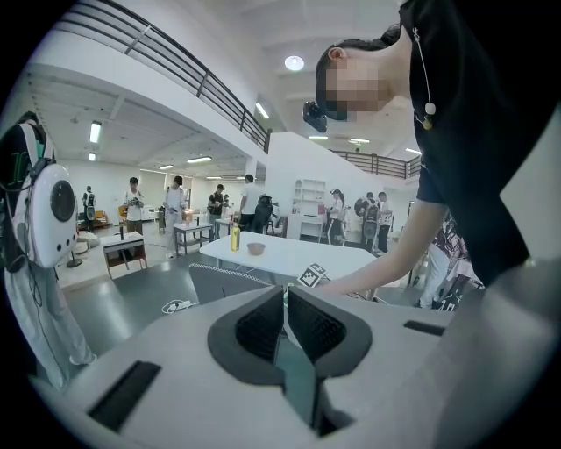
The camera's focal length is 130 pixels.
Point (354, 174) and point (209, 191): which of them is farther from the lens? Point (209, 191).
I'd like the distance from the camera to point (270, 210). 7.2 feet.
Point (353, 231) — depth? 11.5 feet.
